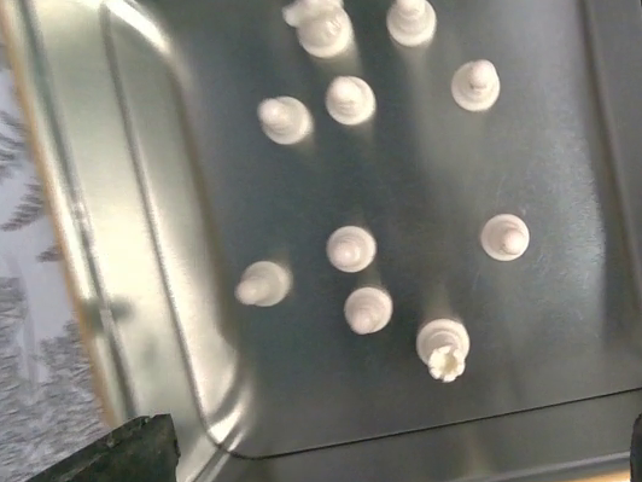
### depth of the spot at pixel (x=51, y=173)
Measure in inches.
5.8 in

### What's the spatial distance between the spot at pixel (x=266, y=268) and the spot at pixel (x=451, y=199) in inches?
2.7 in

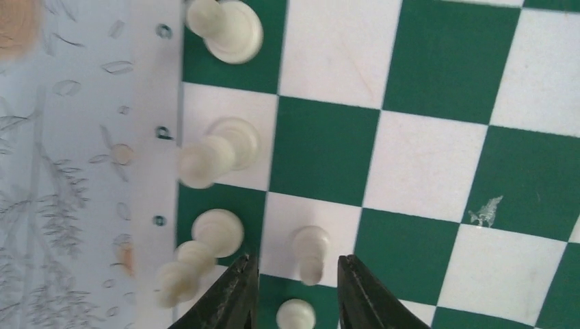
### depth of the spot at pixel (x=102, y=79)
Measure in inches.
4.6 in

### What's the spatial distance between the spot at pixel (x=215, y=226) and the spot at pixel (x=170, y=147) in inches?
1.4 in

